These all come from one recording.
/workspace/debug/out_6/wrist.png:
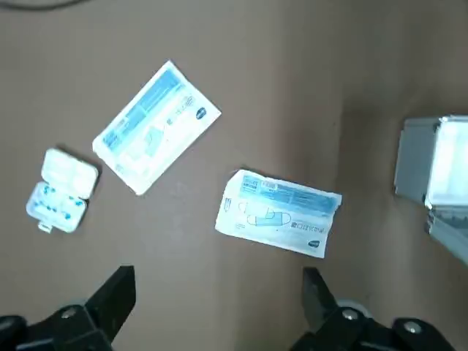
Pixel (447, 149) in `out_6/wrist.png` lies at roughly 48.2 cm from the camera.
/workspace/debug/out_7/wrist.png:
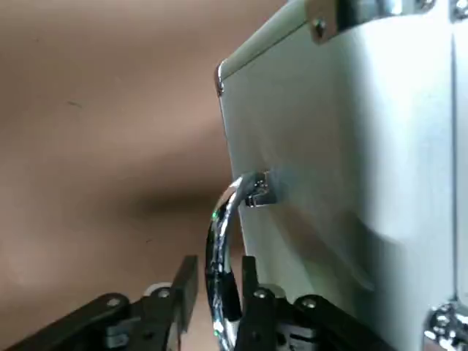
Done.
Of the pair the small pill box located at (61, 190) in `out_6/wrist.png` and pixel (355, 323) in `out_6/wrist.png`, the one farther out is the small pill box located at (61, 190) in `out_6/wrist.png`.
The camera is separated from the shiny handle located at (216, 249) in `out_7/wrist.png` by 14.5 cm.
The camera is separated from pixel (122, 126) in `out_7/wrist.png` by 36.1 cm.
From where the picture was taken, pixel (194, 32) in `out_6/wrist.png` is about 55.8 cm away.
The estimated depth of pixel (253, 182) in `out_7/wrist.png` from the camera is 16.4 cm.
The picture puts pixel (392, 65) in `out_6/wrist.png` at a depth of 56.1 cm.
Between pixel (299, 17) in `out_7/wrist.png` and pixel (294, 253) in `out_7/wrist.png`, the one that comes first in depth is pixel (299, 17) in `out_7/wrist.png`.
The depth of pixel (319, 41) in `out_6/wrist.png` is 55.6 cm.
